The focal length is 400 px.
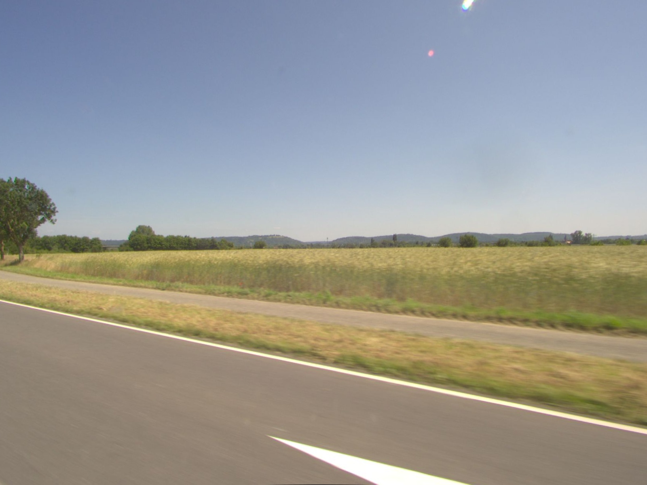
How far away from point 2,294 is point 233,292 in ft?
27.5

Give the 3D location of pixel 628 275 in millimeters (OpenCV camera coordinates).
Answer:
(7751, 819, 10215)

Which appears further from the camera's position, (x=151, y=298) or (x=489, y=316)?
(x=151, y=298)

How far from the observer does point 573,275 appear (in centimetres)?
1097

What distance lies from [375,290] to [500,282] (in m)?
3.83

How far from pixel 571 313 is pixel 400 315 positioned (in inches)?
154

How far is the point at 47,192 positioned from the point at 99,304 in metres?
41.5

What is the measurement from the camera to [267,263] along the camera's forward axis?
669 inches

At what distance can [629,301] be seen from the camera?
9.75 metres

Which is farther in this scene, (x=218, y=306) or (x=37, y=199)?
(x=37, y=199)

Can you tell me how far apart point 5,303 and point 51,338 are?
22.3 ft

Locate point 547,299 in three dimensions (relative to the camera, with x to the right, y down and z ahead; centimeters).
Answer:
(582, 143, 1039)

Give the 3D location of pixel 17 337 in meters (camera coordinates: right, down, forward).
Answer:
(-5.53, 1.65, 7.04)

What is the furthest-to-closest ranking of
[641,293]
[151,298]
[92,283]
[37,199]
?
[37,199]
[92,283]
[151,298]
[641,293]

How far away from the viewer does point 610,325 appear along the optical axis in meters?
8.29

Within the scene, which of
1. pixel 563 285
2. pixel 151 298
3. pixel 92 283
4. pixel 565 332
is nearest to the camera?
pixel 565 332

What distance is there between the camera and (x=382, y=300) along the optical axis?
12.2 m

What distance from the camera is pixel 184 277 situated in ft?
64.8

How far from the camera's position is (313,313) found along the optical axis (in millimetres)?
10797

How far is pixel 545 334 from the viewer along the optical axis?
8304 millimetres

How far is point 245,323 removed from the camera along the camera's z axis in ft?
27.9

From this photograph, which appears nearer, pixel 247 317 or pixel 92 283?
pixel 247 317

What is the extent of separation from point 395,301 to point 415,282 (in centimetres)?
101
